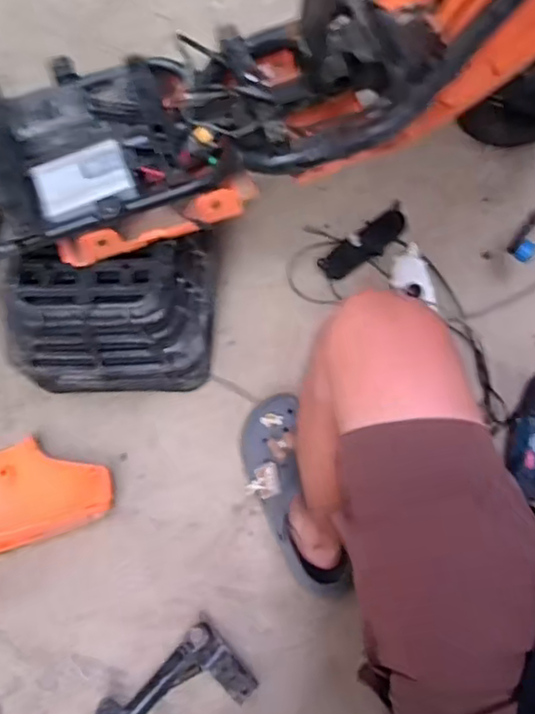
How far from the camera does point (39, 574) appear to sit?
2.818 feet

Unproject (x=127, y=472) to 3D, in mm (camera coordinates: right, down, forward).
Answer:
(-204, 168, 900)

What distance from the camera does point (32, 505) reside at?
84.1cm

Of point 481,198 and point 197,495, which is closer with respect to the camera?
point 197,495

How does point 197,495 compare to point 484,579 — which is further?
point 197,495

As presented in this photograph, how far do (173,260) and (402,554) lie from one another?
1.520 ft

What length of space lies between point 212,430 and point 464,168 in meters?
0.597

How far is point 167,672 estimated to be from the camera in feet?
2.553

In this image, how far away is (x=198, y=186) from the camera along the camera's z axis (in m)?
0.705

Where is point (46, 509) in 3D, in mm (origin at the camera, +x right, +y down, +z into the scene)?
(-297, 204, 833)

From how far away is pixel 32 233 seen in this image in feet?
2.184

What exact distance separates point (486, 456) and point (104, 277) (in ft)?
1.614

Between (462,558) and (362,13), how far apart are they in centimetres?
64.6

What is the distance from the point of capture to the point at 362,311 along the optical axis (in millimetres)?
484

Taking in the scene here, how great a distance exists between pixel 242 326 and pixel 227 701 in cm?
49.7

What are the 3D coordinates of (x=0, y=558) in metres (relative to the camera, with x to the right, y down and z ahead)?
(-0.367, 0.276, 0.852)

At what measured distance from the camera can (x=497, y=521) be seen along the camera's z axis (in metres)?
0.443

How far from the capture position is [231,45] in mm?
742

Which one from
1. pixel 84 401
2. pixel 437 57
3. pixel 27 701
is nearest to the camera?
pixel 437 57

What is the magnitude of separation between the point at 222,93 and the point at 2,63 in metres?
0.716

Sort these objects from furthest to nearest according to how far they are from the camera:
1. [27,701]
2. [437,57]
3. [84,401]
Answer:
[84,401] > [27,701] > [437,57]

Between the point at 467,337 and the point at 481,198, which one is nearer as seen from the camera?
the point at 467,337

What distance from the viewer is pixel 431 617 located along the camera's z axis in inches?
17.59
